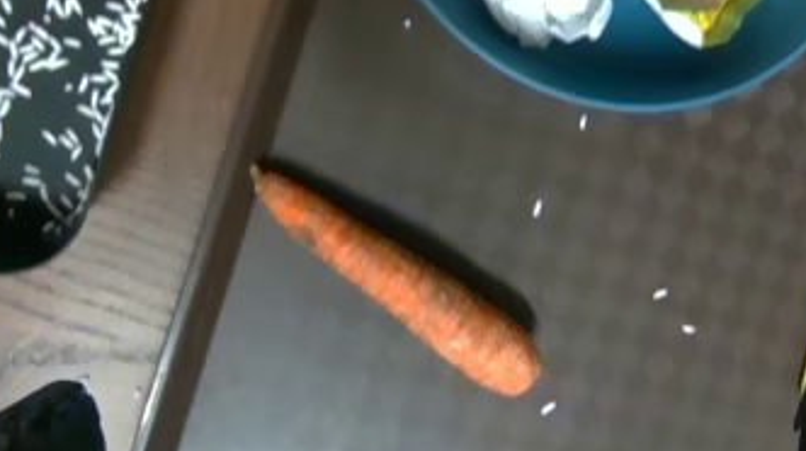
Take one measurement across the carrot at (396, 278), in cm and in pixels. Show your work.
True span ≈ 12.9 cm
Edges: (254, 171), (533, 381)
Apparent span = √((533 − 254)² + (381 − 171)²) = 349 px
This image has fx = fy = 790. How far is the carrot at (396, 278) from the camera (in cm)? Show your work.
Distance from the camera = focal length × true span / apparent span = 790 × 12.9 / 349 = 29.2 cm
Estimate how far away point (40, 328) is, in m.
0.285
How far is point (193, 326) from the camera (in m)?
0.291
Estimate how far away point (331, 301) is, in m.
0.302
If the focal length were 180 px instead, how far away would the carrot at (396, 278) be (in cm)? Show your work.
Distance from the camera = focal length × true span / apparent span = 180 × 12.9 / 349 = 6.7 cm
